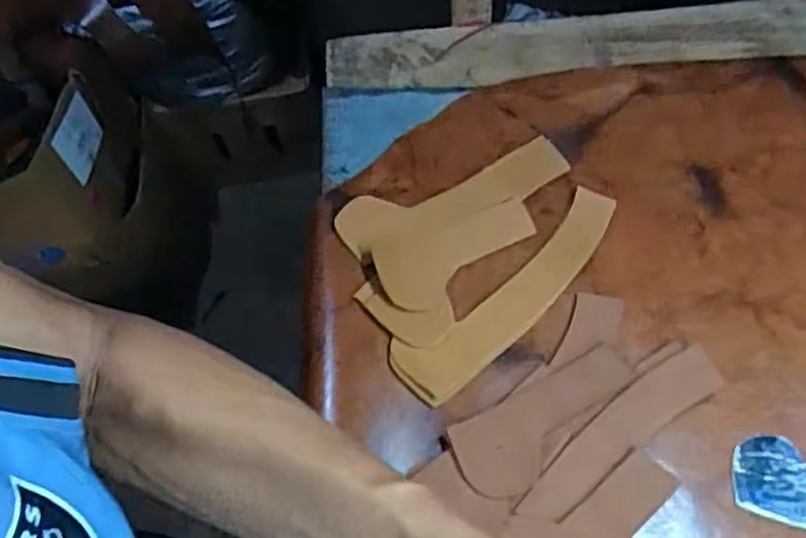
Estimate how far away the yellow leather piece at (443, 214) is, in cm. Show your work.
Edge pixels: (383, 288), (544, 137)
Physical size ≈ 17.5 cm
Apparent size = √((544 − 383)² + (288 − 137)²) = 221 px
Focal length ≈ 740 px
Depth = focal length × physical size ÷ apparent size = 740 × 17.5 ÷ 221 = 58.6 cm
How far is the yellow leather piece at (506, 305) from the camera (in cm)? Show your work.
Edge pixels: (400, 381), (616, 205)
Physical size ≈ 20.6 cm
Apparent size = √((616 − 400)² + (381 − 205)²) = 279 px
Depth = focal length × physical size ÷ apparent size = 740 × 20.6 ÷ 279 = 54.6 cm
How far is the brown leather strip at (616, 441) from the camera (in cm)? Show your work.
Edge pixels: (519, 514), (709, 358)
Physical size ≈ 16.2 cm
Apparent size = √((709 − 519)² + (514 − 358)²) = 246 px
Depth = focal length × physical size ÷ apparent size = 740 × 16.2 ÷ 246 = 48.7 cm
